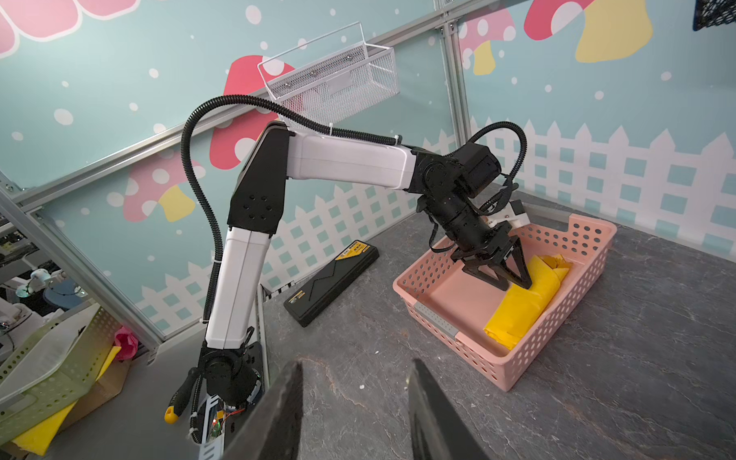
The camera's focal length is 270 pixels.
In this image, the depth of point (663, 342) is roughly 37.2 cm.
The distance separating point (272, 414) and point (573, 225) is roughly 55.1 cm.
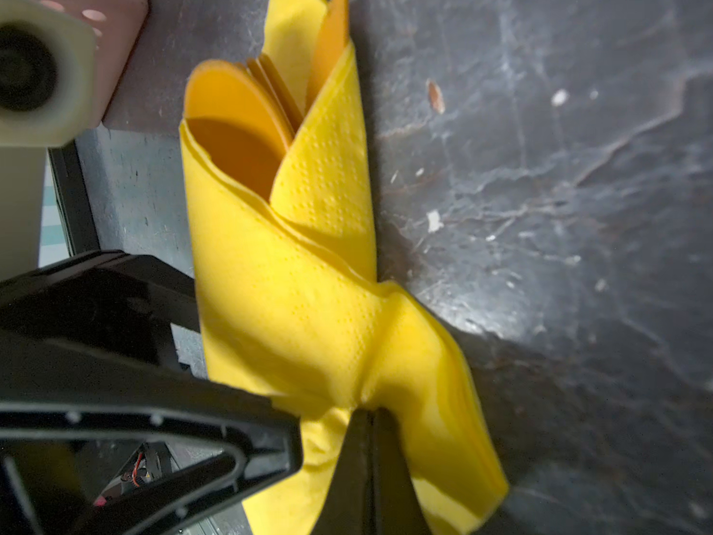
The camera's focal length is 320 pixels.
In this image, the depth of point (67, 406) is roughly 7.5 cm.
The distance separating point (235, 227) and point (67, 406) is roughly 5.0 cm.
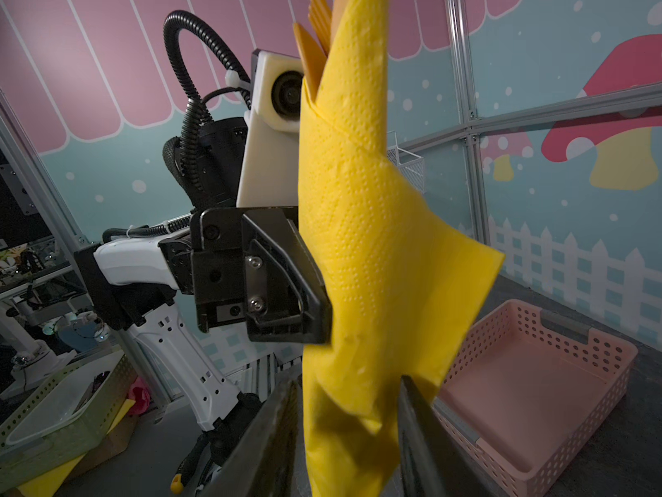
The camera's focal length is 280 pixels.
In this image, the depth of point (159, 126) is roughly 63.5 cm.
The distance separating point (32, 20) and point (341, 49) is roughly 82.0 cm.
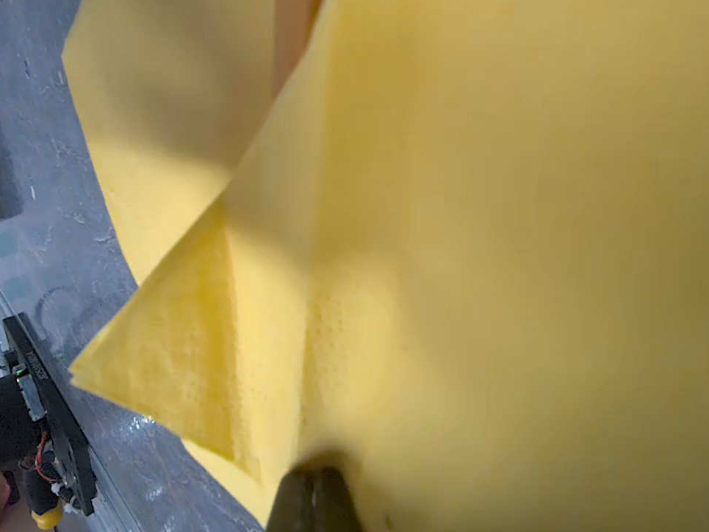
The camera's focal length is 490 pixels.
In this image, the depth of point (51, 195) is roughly 21.5 cm.
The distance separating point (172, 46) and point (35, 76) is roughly 13.0 cm.
